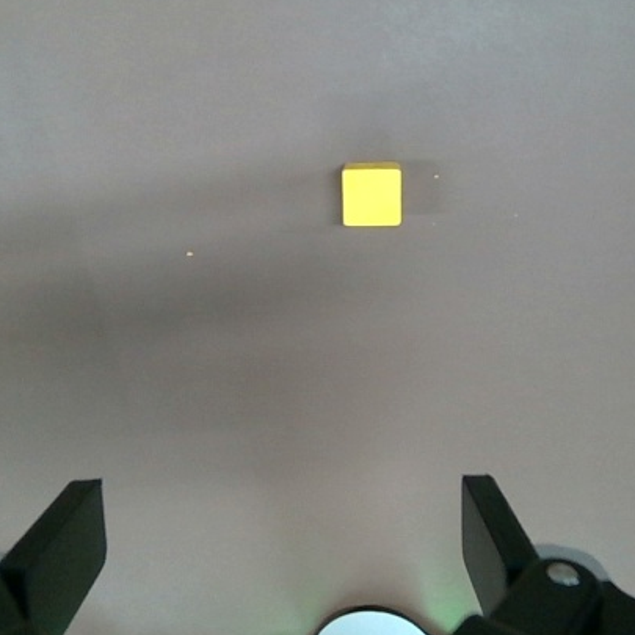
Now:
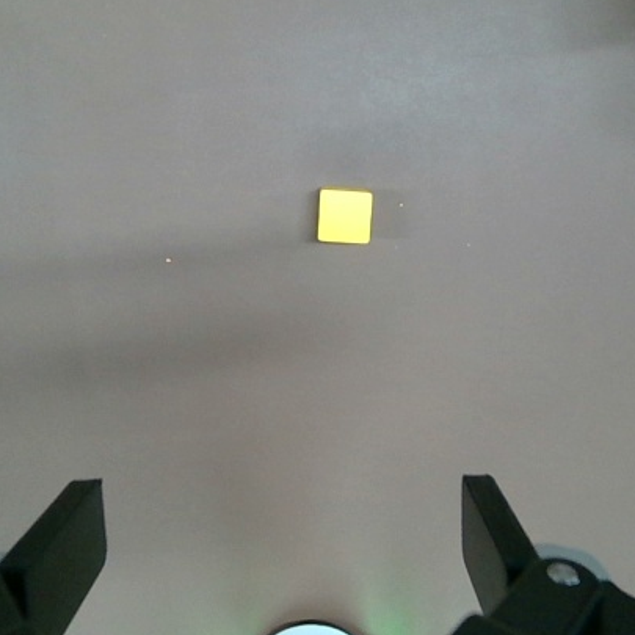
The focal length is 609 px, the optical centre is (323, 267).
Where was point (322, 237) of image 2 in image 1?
[348, 221]
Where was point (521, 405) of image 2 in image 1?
[582, 385]
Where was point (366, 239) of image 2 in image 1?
[397, 220]
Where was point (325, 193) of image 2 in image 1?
[348, 172]
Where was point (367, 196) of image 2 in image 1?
[395, 173]
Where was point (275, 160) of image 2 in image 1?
[292, 137]
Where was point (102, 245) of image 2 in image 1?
[120, 241]
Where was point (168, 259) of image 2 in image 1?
[189, 252]
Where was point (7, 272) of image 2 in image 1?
[29, 275]
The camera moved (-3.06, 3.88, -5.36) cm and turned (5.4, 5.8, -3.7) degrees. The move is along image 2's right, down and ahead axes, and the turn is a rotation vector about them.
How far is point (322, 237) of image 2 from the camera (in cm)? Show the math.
In image 1: (348, 221)
Lens distortion: small
Without the rotation = (348, 221) rotated by (-5.4, -5.8, 3.7) degrees = (287, 278)
Disparity in y = 278 − 237 = 41 px
Pixels from centre = 278 − 267 = 11 px
Depth = (focal length × move down − pixels from centre × move ahead) ÷ disparity = (609 × 3.88 − 11 × (-5.36)) ÷ 41 = (2362.92 − (-58.96)) ÷ 41 = 2421.88 ÷ 41 = 59.1 cm
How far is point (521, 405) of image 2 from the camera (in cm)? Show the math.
In image 1: (582, 385)
Lens distortion: small
Without the rotation = (582, 385) rotated by (-5.4, -5.8, 3.7) degrees = (507, 455)
Disparity in y = 455 − 405 = 50 px
Pixels from centre = 455 − 267 = 188 px
Depth = (focal length × move down − pixels from centre × move ahead) ÷ disparity = (609 × 3.88 − 188 × (-5.36)) ÷ 50 = (2362.92 − (-1007.68)) ÷ 50 = 3370.6 ÷ 50 = 67.4 cm
